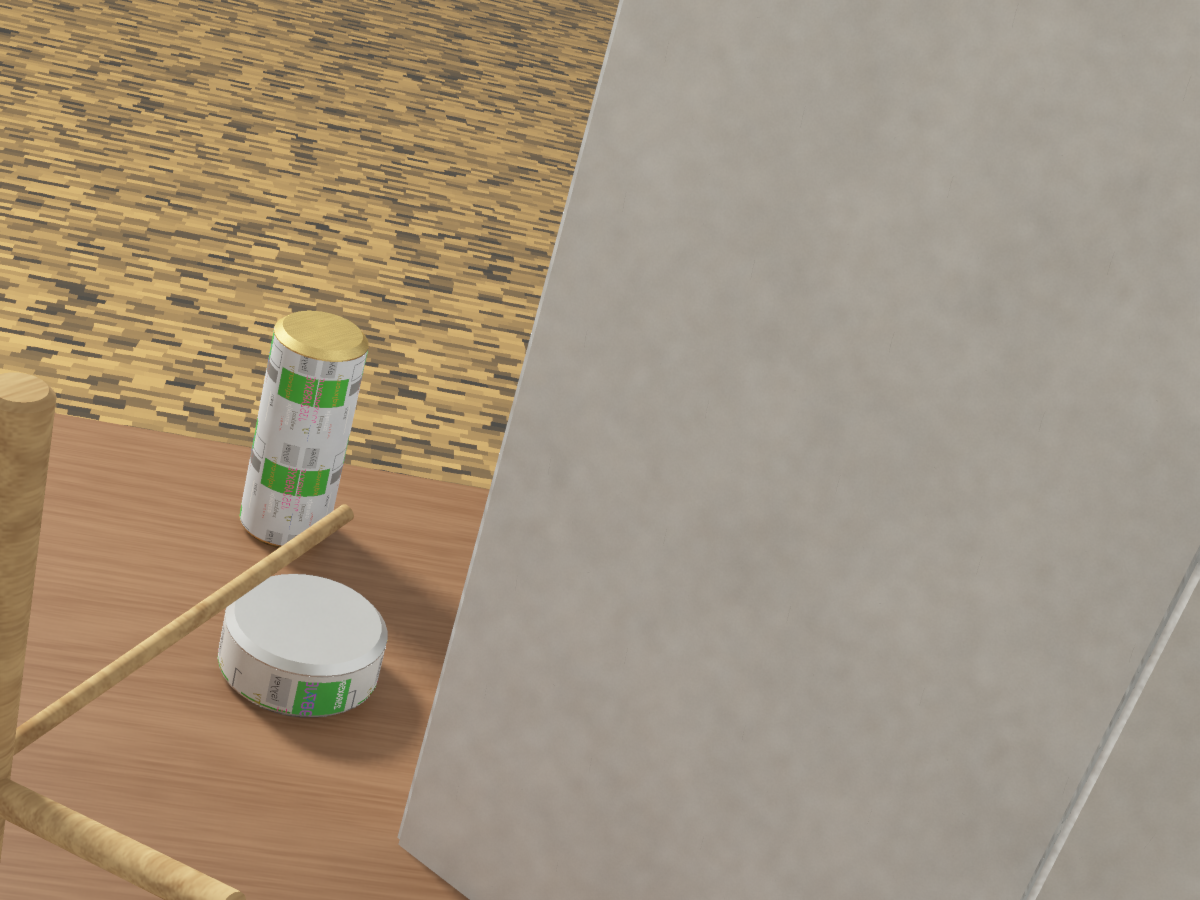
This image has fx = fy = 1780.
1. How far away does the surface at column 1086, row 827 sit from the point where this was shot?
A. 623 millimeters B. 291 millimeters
A.
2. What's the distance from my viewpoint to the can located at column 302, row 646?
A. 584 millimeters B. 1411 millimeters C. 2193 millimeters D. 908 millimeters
D.
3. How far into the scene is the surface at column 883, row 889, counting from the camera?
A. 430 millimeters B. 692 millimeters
B.
